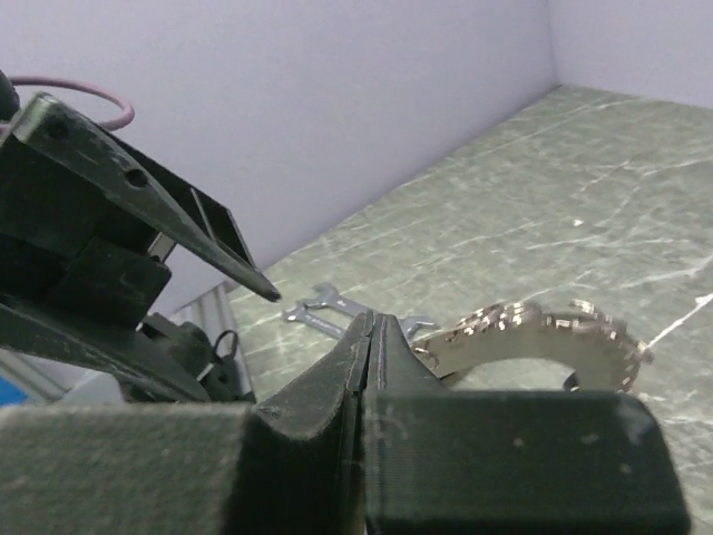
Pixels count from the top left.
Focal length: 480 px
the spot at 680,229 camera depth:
19 in
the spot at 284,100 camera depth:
28 in
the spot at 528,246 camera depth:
22 in
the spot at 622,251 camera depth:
20 in
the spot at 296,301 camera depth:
27 in
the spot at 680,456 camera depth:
13 in
